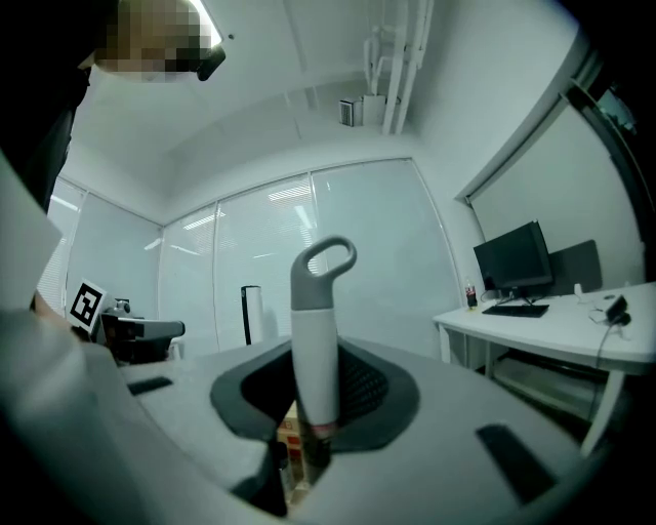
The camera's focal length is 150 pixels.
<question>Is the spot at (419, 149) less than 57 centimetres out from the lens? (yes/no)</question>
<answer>No</answer>
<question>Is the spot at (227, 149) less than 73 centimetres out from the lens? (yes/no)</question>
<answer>No</answer>
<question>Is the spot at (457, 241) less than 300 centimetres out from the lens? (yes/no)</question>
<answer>Yes</answer>
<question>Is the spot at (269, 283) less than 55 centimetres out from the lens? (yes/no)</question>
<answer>No</answer>
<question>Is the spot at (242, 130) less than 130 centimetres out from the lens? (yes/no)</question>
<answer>No</answer>
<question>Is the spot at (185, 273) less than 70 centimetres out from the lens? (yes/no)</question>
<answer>No</answer>
